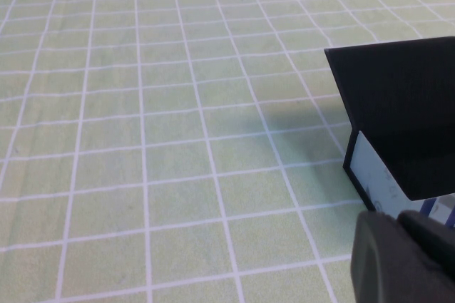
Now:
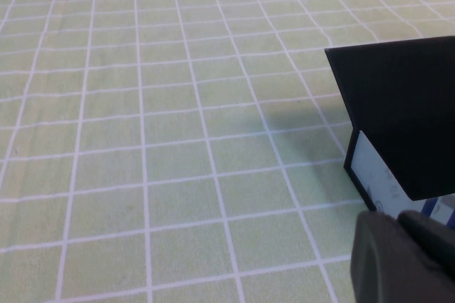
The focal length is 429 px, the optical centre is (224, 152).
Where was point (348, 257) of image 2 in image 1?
[347, 257]
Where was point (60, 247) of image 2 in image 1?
[60, 246]
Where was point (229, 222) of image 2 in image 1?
[228, 221]
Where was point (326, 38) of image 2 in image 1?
[326, 39]
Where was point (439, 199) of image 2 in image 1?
[438, 199]
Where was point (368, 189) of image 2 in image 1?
[367, 189]
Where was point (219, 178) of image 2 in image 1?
[218, 178]
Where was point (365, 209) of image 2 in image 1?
[364, 209]
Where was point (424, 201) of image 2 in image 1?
[423, 201]
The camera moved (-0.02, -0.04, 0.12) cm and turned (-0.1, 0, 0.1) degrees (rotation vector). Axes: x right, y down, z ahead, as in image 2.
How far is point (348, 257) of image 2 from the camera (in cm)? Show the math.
Match in image 1: (347, 257)
Lens distortion: small
Without the rotation = (347, 257) rotated by (0.1, 0, -0.1) degrees = (347, 256)
Disparity in x = 347 - 348 = -1 px, too small to triangulate
Depth by eye ≈ 26.8 cm
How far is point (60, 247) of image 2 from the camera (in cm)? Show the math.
Match in image 1: (60, 246)
Lens distortion: small
Without the rotation = (60, 246) rotated by (0.1, 0, -0.1) degrees = (60, 246)
Disparity in y = 246 - 247 = -1 px, too small to triangulate
Depth by eye ≈ 28.0 cm
